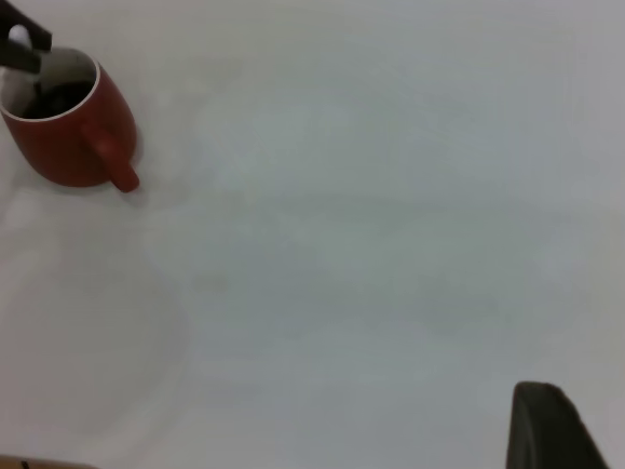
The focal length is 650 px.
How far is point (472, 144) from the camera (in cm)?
59.0
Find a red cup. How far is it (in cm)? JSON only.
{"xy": [81, 147], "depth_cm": 53.1}
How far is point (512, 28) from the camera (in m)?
0.66
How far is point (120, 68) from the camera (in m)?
0.63
